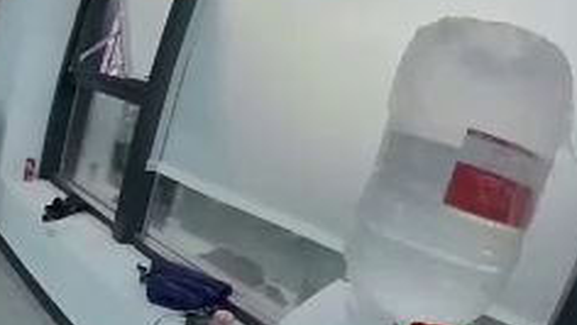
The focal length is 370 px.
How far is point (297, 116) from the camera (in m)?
1.29
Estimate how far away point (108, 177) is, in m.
1.89
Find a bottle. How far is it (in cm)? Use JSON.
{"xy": [465, 182], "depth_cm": 43.0}
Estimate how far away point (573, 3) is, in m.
0.88
